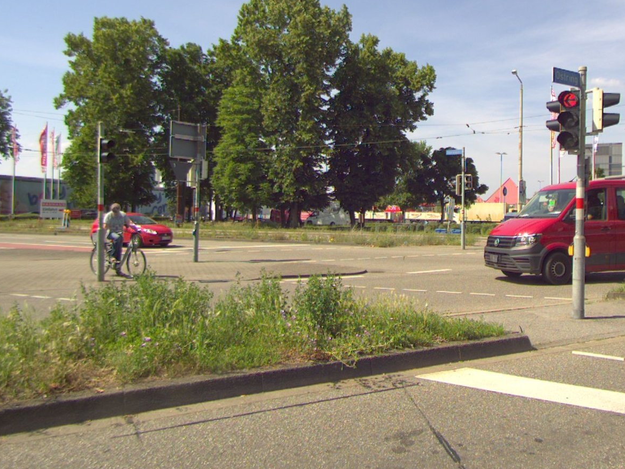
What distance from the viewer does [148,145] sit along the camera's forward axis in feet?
187

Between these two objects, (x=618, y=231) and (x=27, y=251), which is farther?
(x=27, y=251)

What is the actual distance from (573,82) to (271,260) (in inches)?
422

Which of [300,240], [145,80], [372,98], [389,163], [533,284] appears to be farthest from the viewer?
[145,80]

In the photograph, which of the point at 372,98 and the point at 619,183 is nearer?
the point at 619,183

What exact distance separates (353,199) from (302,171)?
5.72 meters

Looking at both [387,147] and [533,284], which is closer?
[533,284]

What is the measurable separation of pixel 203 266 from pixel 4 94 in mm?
80670

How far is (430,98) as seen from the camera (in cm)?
5195

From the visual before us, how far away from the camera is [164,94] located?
58.9 metres

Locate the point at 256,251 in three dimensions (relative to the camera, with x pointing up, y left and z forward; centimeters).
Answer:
(-59, 202, 1972)

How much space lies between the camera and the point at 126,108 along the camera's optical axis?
6567 centimetres

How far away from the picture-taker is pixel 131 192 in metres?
63.3

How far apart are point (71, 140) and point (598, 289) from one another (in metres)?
67.4

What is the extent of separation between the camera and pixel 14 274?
12586 mm

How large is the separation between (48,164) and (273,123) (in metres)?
36.2

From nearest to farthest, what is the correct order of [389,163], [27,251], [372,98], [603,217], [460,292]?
[460,292] < [603,217] < [27,251] < [372,98] < [389,163]

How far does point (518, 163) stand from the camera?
35.5 m

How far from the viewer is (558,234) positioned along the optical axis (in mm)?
11112

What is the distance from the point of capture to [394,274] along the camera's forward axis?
12.8 metres

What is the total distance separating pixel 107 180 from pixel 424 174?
1391 inches

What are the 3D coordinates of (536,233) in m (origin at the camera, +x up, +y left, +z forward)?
(0.01, -5.04, 11.38)

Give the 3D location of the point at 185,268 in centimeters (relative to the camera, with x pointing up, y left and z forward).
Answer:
(-84, 330, 1440)
